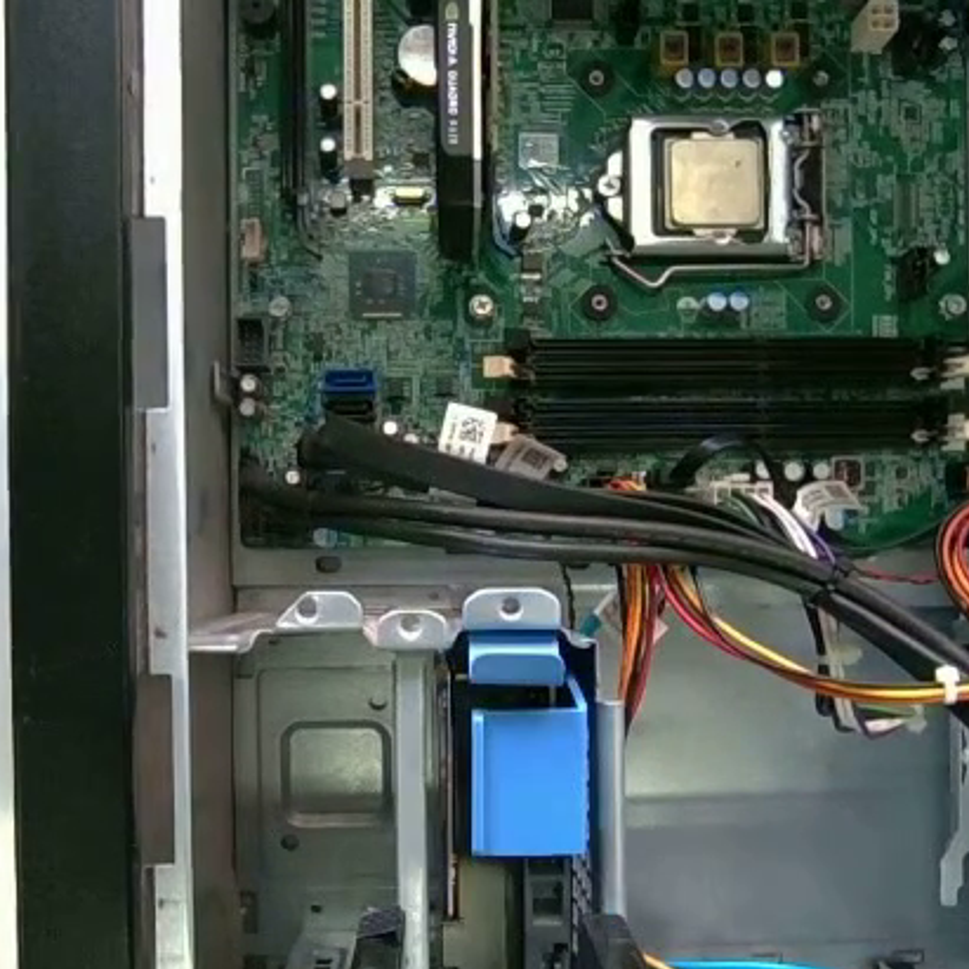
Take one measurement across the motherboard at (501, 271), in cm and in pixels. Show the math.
Real size ≈ 24.5 cm
Endpoints: (234, 271), (967, 271)
Size in pixels = 967 − 234 = 733 px
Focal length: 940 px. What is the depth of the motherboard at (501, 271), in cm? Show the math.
Depth = focal length × real size ÷ size in pixels = 940 × 24.5 ÷ 733 = 31.4 cm
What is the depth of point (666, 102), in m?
0.308
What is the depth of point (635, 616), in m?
0.252
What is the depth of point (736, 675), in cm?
32.7
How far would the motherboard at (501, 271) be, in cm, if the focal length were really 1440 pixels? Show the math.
Depth = focal length × real size ÷ size in pixels = 1440 × 24.5 ÷ 733 = 48.1 cm
